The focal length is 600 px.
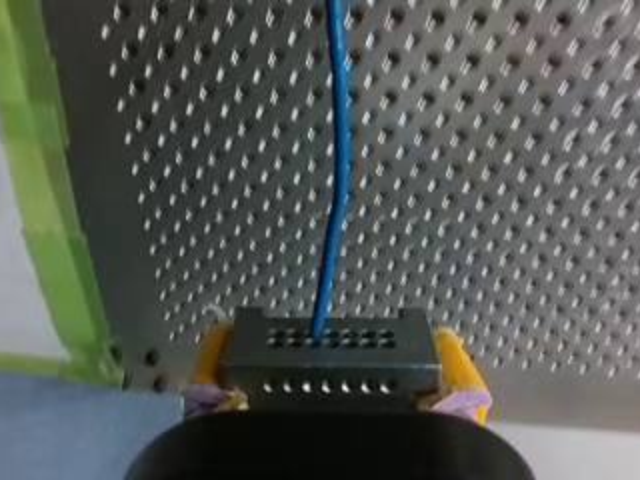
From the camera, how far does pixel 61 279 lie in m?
0.433

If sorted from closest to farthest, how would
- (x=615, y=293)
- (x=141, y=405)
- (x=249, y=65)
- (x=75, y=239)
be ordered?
(x=249, y=65)
(x=615, y=293)
(x=75, y=239)
(x=141, y=405)

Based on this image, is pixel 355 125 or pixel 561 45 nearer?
pixel 561 45

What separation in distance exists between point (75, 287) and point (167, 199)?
0.373ft

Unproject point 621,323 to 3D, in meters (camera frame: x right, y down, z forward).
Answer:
(0.199, 0.055, 0.397)

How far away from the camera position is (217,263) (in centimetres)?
40.8

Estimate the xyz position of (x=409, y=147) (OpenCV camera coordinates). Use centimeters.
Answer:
(5.0, -5.3, 34.2)

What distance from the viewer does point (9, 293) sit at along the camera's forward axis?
0.451 metres

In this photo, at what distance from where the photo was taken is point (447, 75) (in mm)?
316

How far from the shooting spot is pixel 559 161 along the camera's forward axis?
33.6 cm

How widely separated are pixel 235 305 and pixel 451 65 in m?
0.220

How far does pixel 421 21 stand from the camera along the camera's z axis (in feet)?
0.992

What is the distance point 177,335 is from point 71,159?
152mm

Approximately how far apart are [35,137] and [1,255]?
10.9 cm

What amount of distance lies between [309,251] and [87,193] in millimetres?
146

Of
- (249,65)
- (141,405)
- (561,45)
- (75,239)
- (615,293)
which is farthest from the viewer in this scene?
(141,405)

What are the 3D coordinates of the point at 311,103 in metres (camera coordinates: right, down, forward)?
(-0.005, -0.076, 0.335)

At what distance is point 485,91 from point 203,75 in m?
0.151

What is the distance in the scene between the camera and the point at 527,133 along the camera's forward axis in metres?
0.329

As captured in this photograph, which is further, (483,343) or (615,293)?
(483,343)

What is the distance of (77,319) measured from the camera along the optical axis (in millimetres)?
455

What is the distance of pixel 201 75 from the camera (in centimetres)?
33.2

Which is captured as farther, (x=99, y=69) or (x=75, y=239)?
(x=75, y=239)
